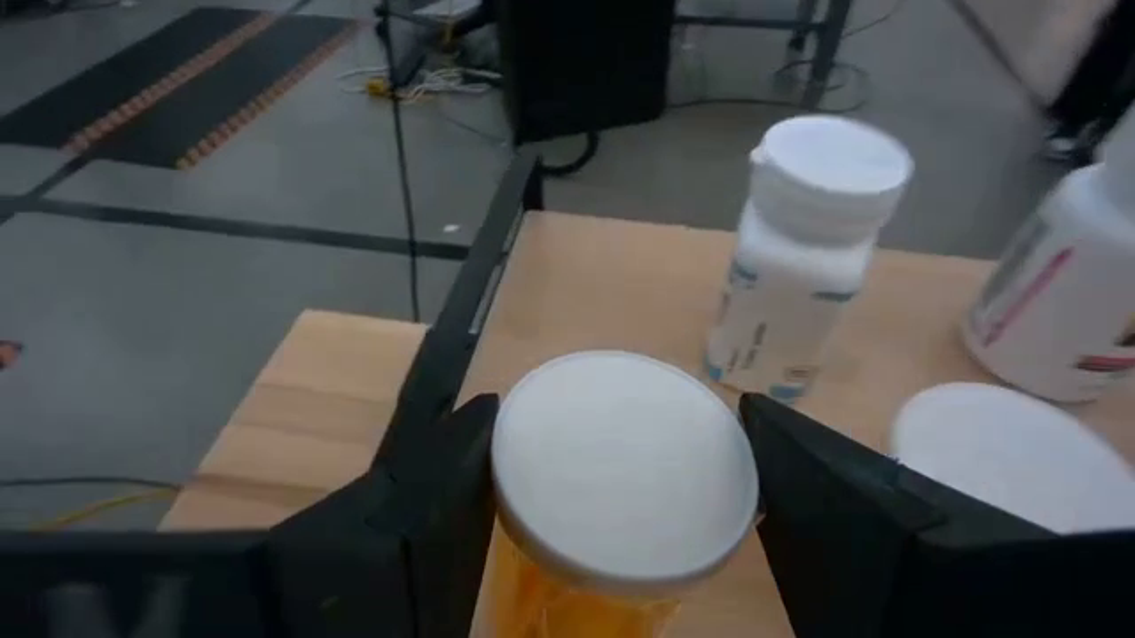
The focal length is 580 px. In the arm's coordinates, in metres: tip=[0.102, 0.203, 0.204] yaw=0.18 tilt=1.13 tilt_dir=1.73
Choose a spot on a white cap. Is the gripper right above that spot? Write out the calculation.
White cap: pixel (618, 465)
Where the gripper would land: (624, 424)
Offset right in the picture: about -0.003 m
Offset up in the picture: about -0.016 m
Picture right, in the arm's axes = (cos(yaw), sin(yaw)) = (cos(0.18), sin(0.18)) = (0.984, 0.179)
Picture up, in the arm's axes = (-sin(yaw), cos(yaw)) = (-0.179, 0.984)
Move = offset right * picture right + offset up * picture up = -0.003 * (0.984, 0.179) + (-0.016) * (-0.179, 0.984) = (0.000, -0.016) m
Target = tip + move = (0.102, 0.203) + (0.000, -0.016) = (0.102, 0.187) m
Distance to move = sqrt(0.000^2 + (-0.016)^2) = 0.016 m
Lined up (within 0.02 m)? 0.016 < 0.02, so yes
